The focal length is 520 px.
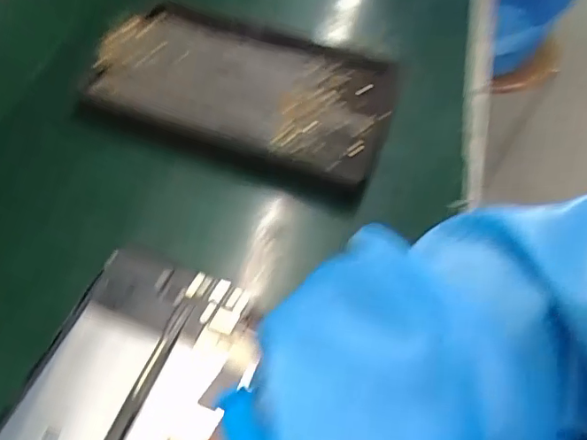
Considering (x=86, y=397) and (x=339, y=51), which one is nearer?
(x=86, y=397)

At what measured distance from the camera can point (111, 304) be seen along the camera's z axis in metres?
0.303

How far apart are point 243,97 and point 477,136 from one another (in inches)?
8.02

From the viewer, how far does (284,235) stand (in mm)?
384

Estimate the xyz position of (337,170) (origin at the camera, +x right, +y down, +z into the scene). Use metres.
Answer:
(0.033, -0.038, 0.415)

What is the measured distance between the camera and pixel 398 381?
177 millimetres

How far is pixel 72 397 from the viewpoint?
0.897 feet

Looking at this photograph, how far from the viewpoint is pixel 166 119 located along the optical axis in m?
0.423

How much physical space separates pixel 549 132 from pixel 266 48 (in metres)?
1.718

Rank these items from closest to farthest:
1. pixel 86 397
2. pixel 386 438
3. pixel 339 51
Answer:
1. pixel 386 438
2. pixel 86 397
3. pixel 339 51

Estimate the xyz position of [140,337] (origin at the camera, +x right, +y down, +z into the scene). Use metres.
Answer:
(-0.090, 0.069, 0.297)

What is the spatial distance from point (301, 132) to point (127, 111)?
0.142 metres

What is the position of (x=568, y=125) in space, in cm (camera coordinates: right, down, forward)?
(94.0, -32.4, 194.7)

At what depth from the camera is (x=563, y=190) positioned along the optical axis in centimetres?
216.8

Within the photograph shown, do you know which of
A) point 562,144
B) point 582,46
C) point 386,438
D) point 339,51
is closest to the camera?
point 386,438

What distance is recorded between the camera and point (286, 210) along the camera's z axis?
39.9 cm

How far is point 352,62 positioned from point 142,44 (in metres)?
0.186

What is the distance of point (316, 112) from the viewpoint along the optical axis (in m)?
0.439

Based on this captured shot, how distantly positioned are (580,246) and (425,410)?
0.318 feet

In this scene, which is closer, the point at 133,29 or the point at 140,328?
the point at 140,328

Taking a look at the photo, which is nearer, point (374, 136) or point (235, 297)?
point (235, 297)

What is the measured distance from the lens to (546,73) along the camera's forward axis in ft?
3.497

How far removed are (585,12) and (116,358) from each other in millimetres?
1612
